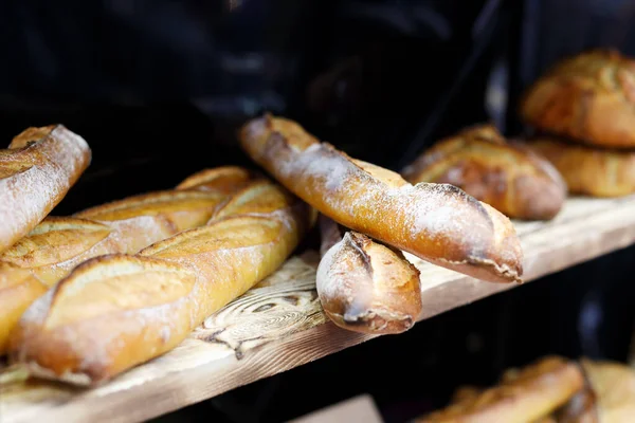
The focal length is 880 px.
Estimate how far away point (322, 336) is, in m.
0.730
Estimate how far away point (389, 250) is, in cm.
74.6
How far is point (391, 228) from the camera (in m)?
0.729
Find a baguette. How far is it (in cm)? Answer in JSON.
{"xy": [158, 289], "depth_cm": 66.4}
